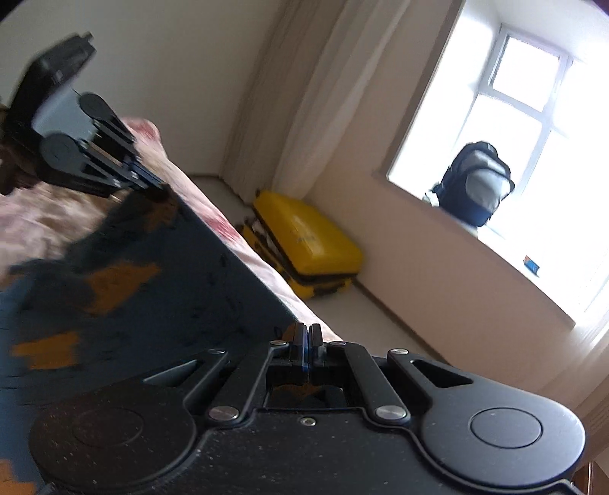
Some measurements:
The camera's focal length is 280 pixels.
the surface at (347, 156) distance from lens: 1.58 metres.
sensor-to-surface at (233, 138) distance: 2.20 metres.
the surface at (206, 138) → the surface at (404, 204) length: 1.66 metres.
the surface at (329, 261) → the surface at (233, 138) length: 1.53 metres.
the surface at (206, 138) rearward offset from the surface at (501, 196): 0.87 metres.
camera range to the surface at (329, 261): 1.38 metres.
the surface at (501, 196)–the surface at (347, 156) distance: 0.90 metres.
